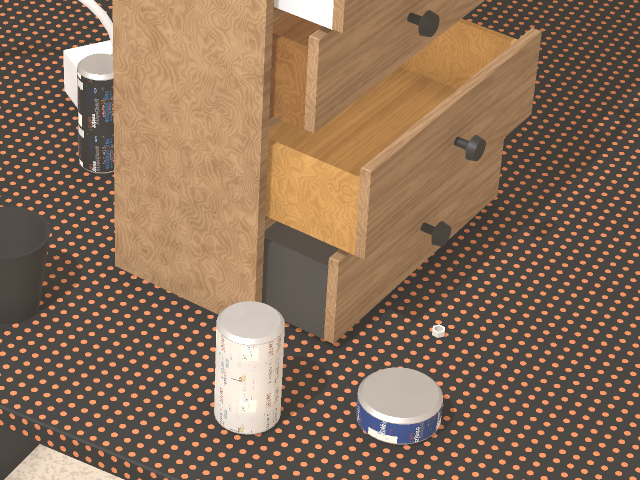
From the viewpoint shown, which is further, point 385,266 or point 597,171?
point 597,171

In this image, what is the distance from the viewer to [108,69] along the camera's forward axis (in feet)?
7.99

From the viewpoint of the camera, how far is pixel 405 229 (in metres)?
2.30

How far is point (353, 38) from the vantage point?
2120 millimetres

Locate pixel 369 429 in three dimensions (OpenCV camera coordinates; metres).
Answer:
(0.049, 0.187, 2.155)

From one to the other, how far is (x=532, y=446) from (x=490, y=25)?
808 millimetres

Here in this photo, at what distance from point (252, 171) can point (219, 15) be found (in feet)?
0.55

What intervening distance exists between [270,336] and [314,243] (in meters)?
0.32

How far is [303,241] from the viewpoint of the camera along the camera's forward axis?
2392 millimetres

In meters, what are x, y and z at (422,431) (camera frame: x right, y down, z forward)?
(0.101, 0.188, 2.148)

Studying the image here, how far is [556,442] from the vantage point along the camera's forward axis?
2.17 m

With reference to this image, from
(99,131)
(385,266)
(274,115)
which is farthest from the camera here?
(99,131)

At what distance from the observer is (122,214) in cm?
231.8

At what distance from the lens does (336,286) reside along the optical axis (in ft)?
7.25

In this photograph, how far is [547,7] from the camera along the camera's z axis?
285.7 centimetres

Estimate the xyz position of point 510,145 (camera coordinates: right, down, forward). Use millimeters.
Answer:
(226, -112, 2592)

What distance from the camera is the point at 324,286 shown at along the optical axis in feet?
7.29

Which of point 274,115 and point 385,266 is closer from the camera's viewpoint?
point 274,115

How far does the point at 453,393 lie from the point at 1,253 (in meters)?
0.50

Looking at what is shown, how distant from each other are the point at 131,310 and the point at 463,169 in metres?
0.38

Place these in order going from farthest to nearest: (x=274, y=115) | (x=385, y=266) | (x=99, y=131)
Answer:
(x=99, y=131), (x=385, y=266), (x=274, y=115)

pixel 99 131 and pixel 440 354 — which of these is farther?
pixel 99 131

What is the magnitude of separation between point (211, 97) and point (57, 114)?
1.603ft
